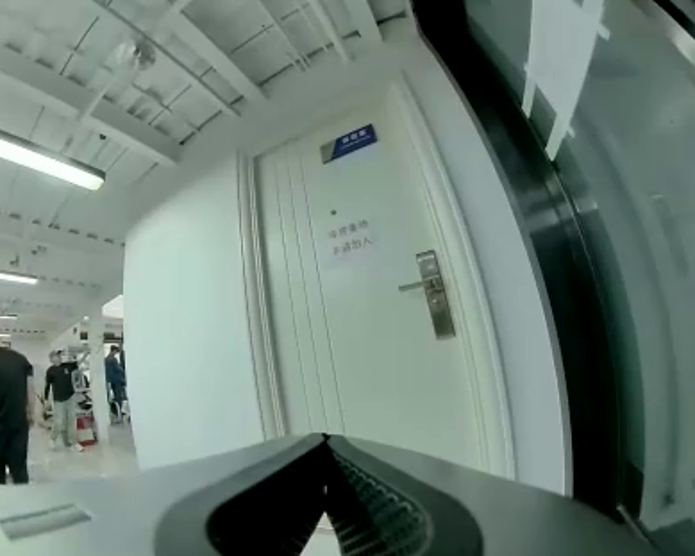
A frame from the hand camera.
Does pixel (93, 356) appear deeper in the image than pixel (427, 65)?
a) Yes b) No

a

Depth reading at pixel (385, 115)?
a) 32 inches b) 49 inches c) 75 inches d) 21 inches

b

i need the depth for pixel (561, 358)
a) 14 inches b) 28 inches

b

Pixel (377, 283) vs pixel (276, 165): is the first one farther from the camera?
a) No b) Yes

a

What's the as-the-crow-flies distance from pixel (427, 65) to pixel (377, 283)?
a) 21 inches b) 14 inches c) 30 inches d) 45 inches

d

